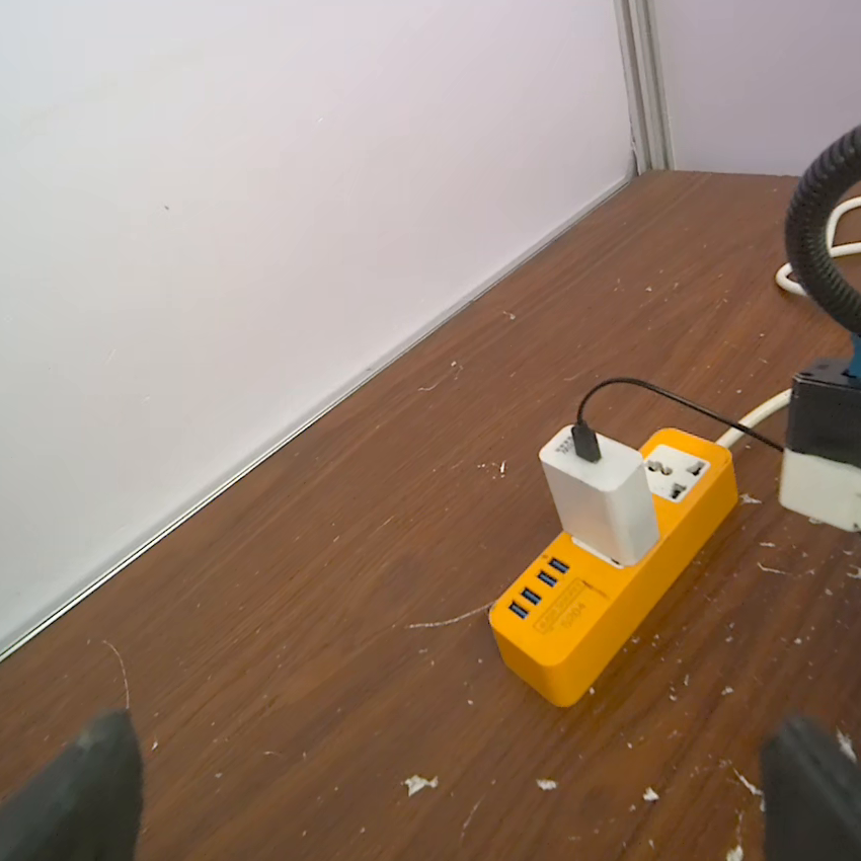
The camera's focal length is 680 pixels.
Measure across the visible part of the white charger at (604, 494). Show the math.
True size ~ 5.0 cm
Edge pixels: (556, 508), (648, 482)
Apparent size = sqrt((648 - 556)**2 + (508 - 482)**2) = 96 px
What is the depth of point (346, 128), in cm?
58.0
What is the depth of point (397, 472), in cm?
50.1
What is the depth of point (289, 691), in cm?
38.0
